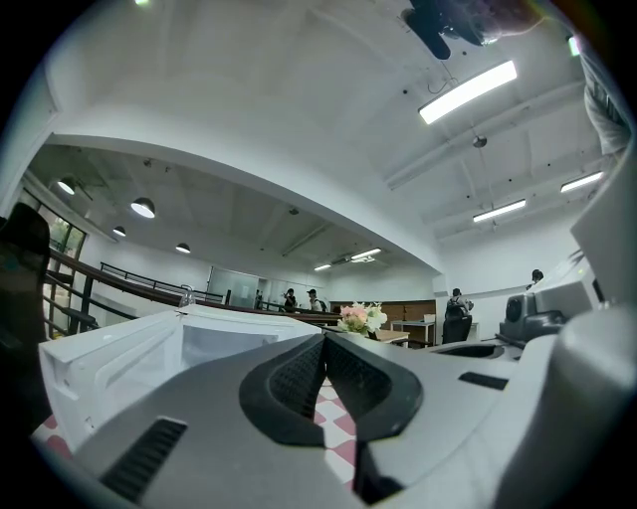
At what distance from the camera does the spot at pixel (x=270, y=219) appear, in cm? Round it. about 394cm
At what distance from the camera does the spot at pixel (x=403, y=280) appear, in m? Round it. about 4.62m
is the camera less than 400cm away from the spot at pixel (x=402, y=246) yes
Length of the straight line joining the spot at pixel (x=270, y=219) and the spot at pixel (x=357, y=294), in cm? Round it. about 402cm
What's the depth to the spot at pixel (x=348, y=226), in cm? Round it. about 198cm
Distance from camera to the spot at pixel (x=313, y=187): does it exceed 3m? no
